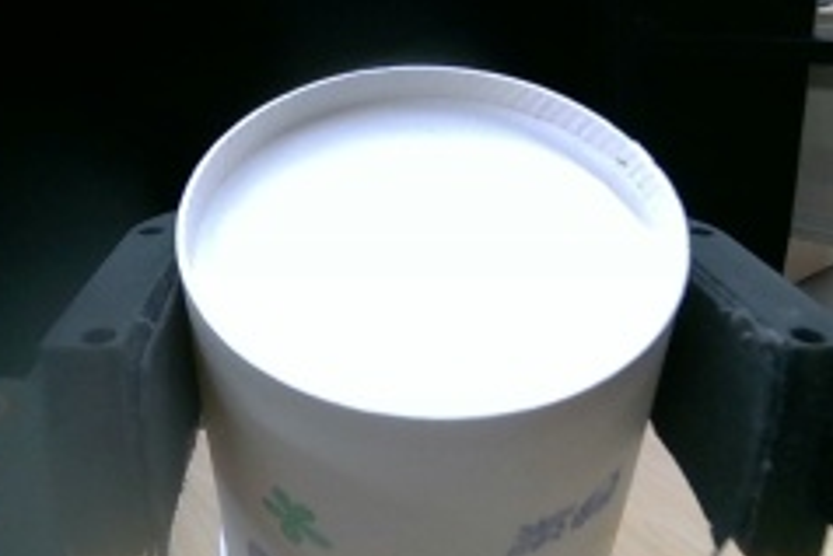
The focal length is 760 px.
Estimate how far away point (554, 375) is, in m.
0.071
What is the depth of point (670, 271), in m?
0.079
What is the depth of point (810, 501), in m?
0.074
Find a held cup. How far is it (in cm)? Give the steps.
Location: (428, 375)
Edge pixels: (197, 351), (666, 351)
Size in pixels = 666 - 197 = 469 px
True size ~ 4.7 cm
Depth = focal length * true size / size in pixels = 760 * 4.7 / 469 = 7.6 cm
